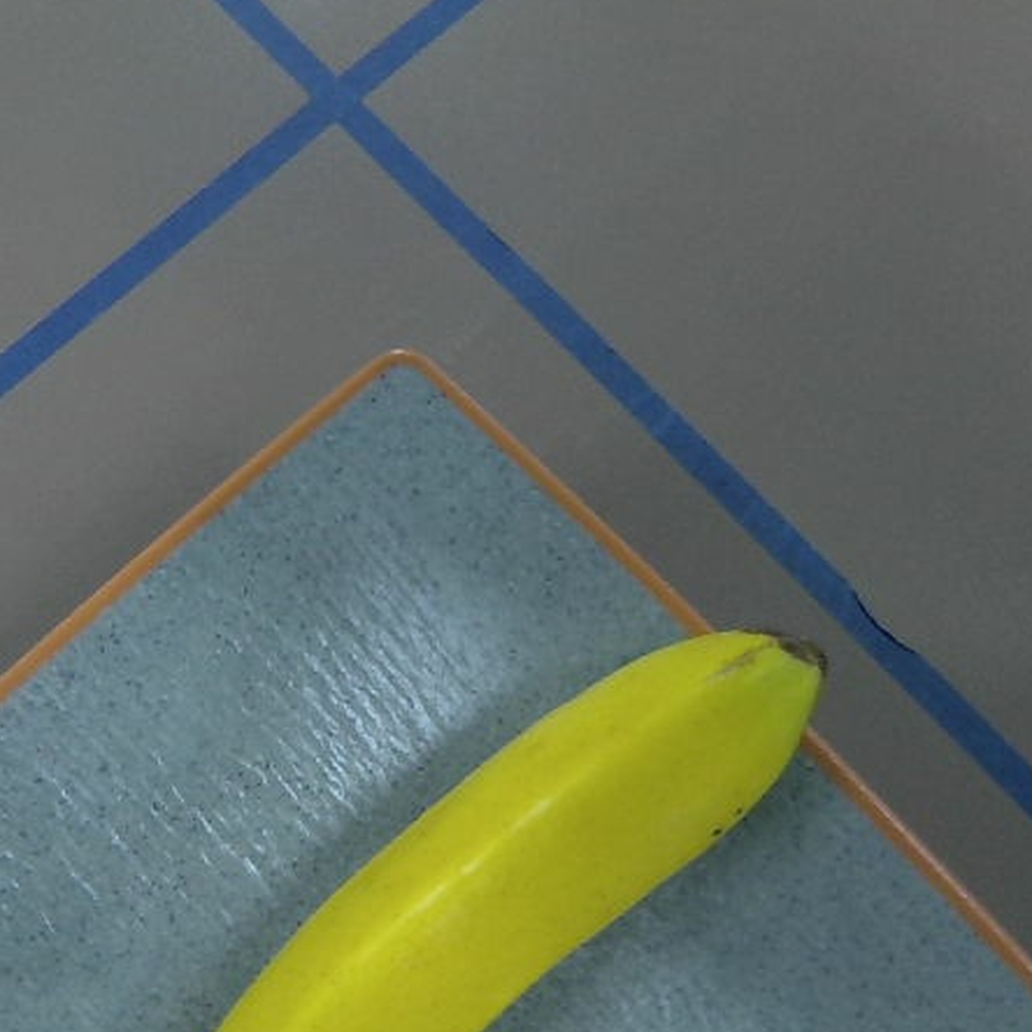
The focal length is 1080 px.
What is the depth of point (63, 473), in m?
0.301
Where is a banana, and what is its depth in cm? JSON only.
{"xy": [633, 775], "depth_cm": 20.8}
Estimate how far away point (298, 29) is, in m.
0.327
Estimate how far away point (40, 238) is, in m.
0.314
